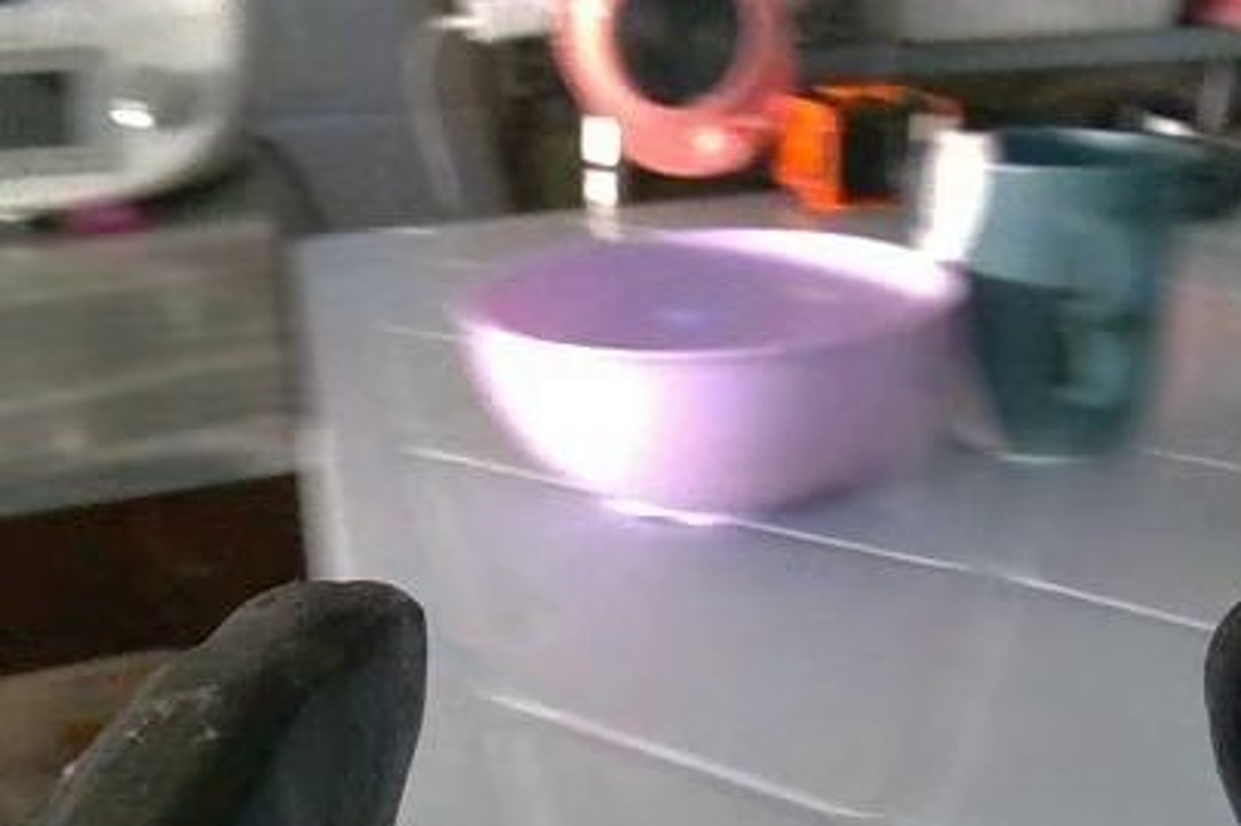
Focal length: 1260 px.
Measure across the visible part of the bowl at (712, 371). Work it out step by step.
Real size: about 13.9 cm
Opposite edges: (468, 371), (950, 371)
Size in pixels = 950 - 468 = 482 px
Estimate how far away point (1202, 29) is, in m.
0.877
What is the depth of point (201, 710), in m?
0.072
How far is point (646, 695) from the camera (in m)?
0.297
